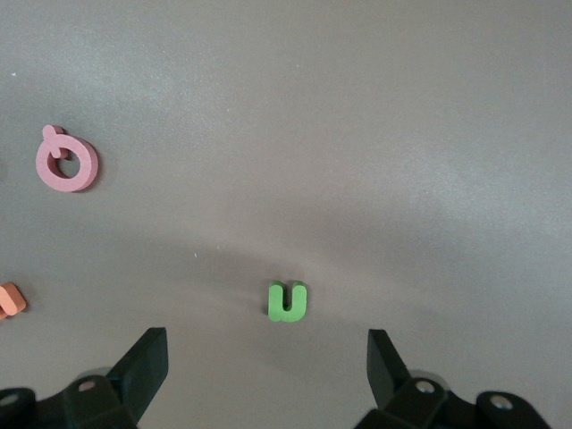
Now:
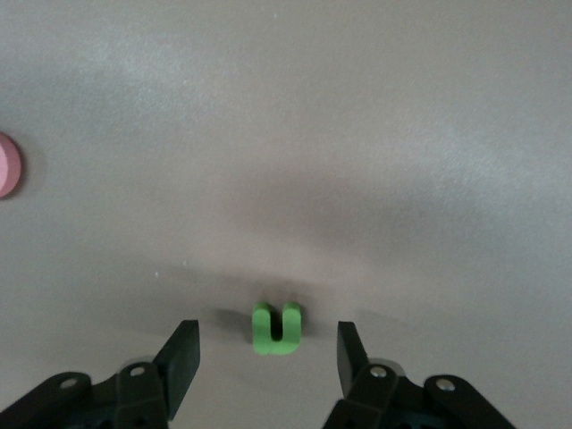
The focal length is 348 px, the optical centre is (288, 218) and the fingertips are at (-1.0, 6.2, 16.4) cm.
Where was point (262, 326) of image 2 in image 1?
[276, 298]
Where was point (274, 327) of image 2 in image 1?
[285, 299]
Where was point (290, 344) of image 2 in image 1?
[298, 313]
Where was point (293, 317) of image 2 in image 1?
[301, 292]
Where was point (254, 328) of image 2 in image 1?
[269, 300]
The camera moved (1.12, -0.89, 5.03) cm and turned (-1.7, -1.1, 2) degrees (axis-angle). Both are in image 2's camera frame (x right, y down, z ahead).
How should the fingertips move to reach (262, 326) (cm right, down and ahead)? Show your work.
Same point in image 1: (276, 298)
Lens distortion: small
With the camera's turn undone = (276, 298) rotated by (1.7, 1.1, -2) degrees = (285, 287)
Shift in y = 287 - 326 = -39 px
Pixels from centre = 287 - 218 = 69 px
Depth = (focal length · move down - pixels from centre · move ahead) / shift = (348 · (-0.89) - 69 · 5.03) / (-39) = (-309.72 - 347.07) / (-39) = -656.79 / (-39) = 16.8 cm
Right of the camera = (x - centre x) · depth / focal length = (262 - 288) · 16.8 / 348 = -1.3 cm
Down from the camera = (y - centre y) · depth / focal length = (326 - 218) · 16.8 / 348 = 5.2 cm
Offset = (right, down, depth) - fingertips = (-1.3, 5.2, 16.8) - (-1.0, 6.2, 16.4) = (-0.3, -1.0, 0.4) cm
Is that point where the fingertips would close? yes
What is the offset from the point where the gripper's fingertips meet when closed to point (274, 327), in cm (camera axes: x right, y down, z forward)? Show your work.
Same point in image 1: (285, 299)
Lens distortion: small
With the camera's turn undone = (285, 299) rotated by (1.7, 1.1, -2) degrees = (294, 288)
Shift in y = 288 - 327 = -39 px
Pixels from centre = 288 - 218 = 70 px
Depth = (focal length · move down - pixels from centre · move ahead) / shift = (348 · (-0.89) - 70 · 5.03) / (-39) = (-309.72 - 352.1) / (-39) = -661.82 / (-39) = 17.0 cm
Right of the camera = (x - centre x) · depth / focal length = (274 - 288) · 17.0 / 348 = -0.7 cm
Down from the camera = (y - centre y) · depth / focal length = (327 - 218) · 17.0 / 348 = 5.3 cm
Offset = (right, down, depth) - fingertips = (-0.7, 5.3, 17.0) - (-1.0, 6.2, 16.4) = (0.3, -0.9, 0.6) cm
Is that point where the fingertips would close? maybe
